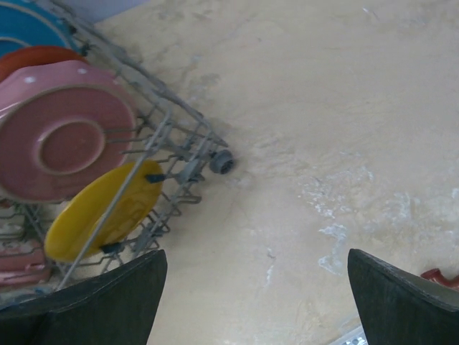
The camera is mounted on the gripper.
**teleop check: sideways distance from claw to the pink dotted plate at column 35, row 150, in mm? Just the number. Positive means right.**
-242

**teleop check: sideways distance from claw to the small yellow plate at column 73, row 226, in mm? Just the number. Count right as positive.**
-177

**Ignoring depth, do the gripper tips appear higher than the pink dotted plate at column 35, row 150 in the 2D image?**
no

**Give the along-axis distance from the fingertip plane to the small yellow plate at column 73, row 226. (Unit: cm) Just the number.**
10.8

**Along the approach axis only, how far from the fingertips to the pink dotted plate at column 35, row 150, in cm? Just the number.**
19.0

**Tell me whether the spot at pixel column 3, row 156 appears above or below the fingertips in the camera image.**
above

